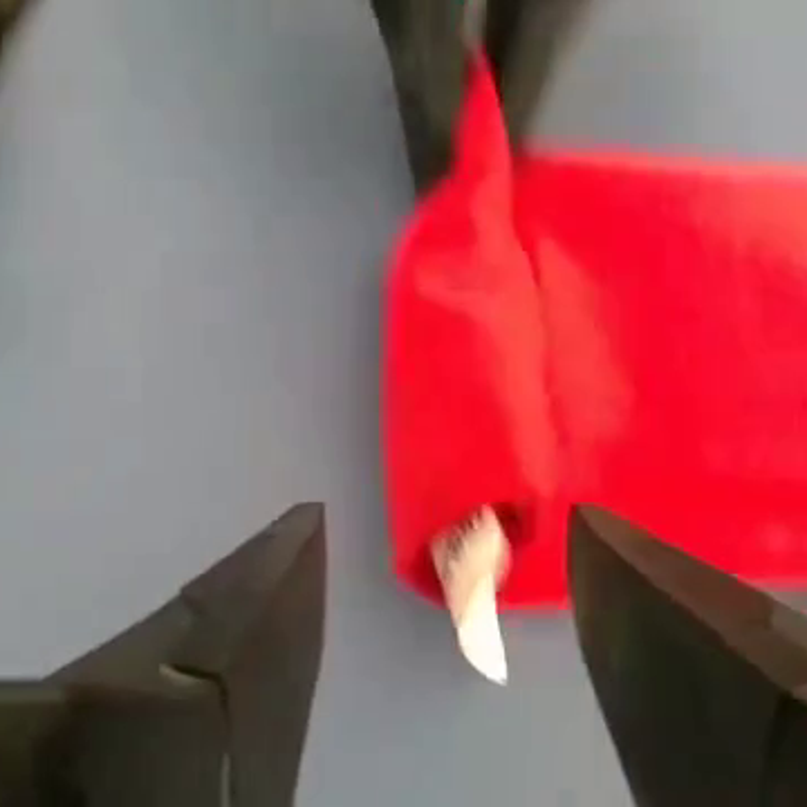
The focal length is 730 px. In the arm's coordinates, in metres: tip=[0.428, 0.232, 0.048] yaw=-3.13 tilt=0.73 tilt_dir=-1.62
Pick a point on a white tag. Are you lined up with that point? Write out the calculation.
White tag: at (471, 590)
Where the gripper would land if lowered straight down: (427, 563)
Gap right in the image ≈ 0.008 m
Gap up in the image ≈ -0.005 m
Image right, in the arm's axes = (cos(yaw), sin(yaw)) = (cos(-3.13), sin(-3.13)) = (-1.000, -0.012)
Image up, in the arm's axes = (-sin(yaw), cos(yaw)) = (0.012, -1.000)
Move = gap right · image right + gap up · image up = 0.008 · (-1.000, -0.012) + (-0.005) · (0.012, -1.000) = (-0.008, 0.005) m
Target = tip + move = (0.428, 0.232) + (-0.008, 0.005) = (0.420, 0.237) m
Length of the move = √((-0.008)² + 0.005²) = 0.009 m
Lined up (within 0.02 m)? 0.009 < 0.02, so yes
